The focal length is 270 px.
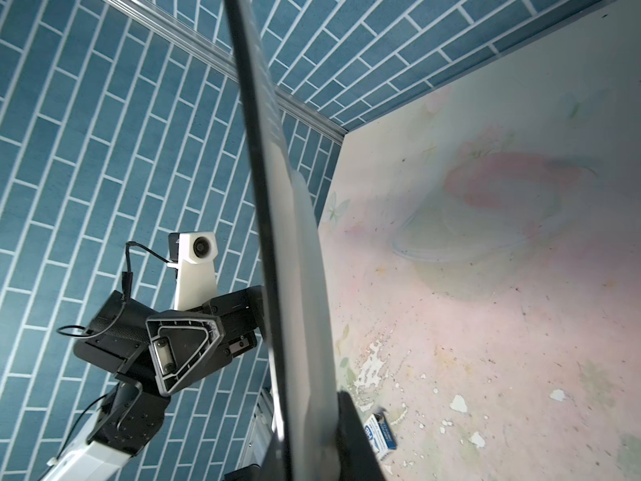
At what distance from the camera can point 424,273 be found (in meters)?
0.42

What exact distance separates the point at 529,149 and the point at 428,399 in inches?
12.78

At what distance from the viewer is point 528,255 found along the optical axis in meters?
0.31

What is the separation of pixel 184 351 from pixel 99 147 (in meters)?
0.56

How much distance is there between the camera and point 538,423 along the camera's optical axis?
0.843 ft

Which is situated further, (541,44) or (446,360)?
(541,44)

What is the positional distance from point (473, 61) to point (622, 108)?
25.6 centimetres

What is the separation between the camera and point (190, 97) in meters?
0.65

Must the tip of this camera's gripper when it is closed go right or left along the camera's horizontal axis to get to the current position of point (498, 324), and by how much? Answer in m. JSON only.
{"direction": "right", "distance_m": 0.207}

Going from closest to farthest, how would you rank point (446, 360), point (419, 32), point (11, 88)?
1. point (446, 360)
2. point (419, 32)
3. point (11, 88)

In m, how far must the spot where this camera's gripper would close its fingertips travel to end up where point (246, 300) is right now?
0.22

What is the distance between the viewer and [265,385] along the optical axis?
29.81 inches

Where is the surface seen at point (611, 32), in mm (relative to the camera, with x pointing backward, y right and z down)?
(-312, 317, -213)

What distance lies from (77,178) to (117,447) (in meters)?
0.51

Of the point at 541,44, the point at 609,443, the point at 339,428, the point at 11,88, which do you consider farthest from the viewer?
the point at 11,88

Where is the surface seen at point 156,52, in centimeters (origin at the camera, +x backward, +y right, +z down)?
(-61.2, -36.5, -39.0)

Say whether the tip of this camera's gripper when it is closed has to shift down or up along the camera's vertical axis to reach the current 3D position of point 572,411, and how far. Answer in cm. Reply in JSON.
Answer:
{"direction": "down", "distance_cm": 9.0}

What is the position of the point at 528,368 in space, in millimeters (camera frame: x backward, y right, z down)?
(-277, 213, 123)

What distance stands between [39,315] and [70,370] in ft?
0.41

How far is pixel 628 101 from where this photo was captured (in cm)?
28.1

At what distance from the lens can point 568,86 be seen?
0.33m

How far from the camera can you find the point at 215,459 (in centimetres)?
71.0

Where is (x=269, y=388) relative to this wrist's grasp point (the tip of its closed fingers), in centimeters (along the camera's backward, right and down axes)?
(-64.9, -14.2, 33.4)

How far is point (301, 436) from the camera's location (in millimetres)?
60

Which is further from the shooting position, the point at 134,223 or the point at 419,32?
the point at 134,223

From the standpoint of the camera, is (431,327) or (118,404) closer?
(118,404)
